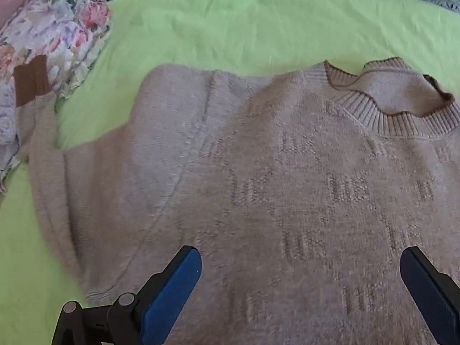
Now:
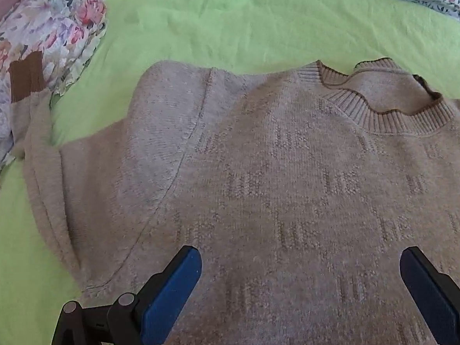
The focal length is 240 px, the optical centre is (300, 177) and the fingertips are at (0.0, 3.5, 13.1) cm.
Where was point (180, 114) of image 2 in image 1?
[183, 118]
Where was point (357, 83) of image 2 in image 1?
[365, 84]
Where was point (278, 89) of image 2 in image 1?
[283, 91]
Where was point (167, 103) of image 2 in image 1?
[169, 108]
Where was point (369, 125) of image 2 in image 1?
[378, 128]
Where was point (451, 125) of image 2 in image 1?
out of view
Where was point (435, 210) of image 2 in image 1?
[445, 217]
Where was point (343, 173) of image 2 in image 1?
[351, 179]
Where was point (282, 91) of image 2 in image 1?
[288, 94]
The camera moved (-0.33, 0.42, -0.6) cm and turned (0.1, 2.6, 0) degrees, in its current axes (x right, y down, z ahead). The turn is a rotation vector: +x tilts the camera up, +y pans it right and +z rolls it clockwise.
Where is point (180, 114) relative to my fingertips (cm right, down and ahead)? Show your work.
Same point in image 1: (183, 118)
Lens distortion: too large to triangulate
Depth by eye ≈ 15.9 cm
Right of the camera ≈ -9.0 cm
Down from the camera ≈ -4.7 cm
From the fingertips = (right, down, depth) − fingertips = (-9.0, -4.7, 15.9) − (0.0, 3.5, 13.1) = (-9.0, -8.2, 2.8) cm
Would closing now pinch that exact spot? no
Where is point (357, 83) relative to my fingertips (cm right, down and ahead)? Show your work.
Same point in image 1: (365, 84)
Lens distortion: too large to triangulate
Depth by eye ≈ 21.1 cm
Right of the camera ≈ 5.4 cm
Down from the camera ≈ -8.9 cm
From the fingertips = (right, down, depth) − fingertips = (5.4, -8.9, 21.1) − (0.0, 3.5, 13.1) = (5.4, -12.4, 8.0) cm
Would closing now pinch that exact spot? no
